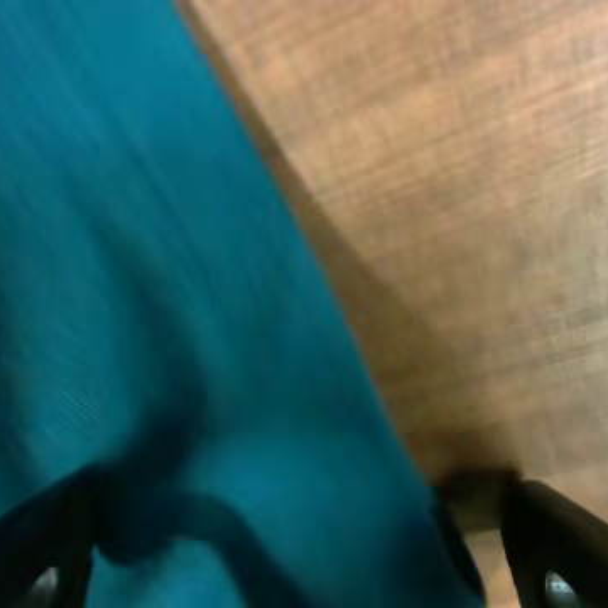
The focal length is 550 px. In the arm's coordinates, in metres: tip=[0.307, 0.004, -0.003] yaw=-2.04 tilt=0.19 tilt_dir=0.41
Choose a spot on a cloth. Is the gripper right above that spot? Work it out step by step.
Cloth: at (54, 303)
Spot straight below the gripper: (310, 499)
Error right in the picture ≈ -0.044 m
Error up in the picture ≈ 0.034 m
Picture right, in the arm's axes = (cos(yaw), sin(yaw)) = (cos(-2.04), sin(-2.04)) = (-0.452, -0.892)
Picture up, in the arm's axes = (-sin(yaw), cos(yaw)) = (0.892, -0.452)
Move = error right · picture right + error up · picture up = -0.044 · (-0.452, -0.892) + 0.034 · (0.892, -0.452) = (0.050, 0.024) m
New position = tip + move = (0.307, 0.004) + (0.050, 0.024) = (0.357, 0.028) m
Length of the move = √(0.050² + 0.024²) = 0.055 m
Lined up (within 0.02 m)? 0.055 ≥ 0.02, so no
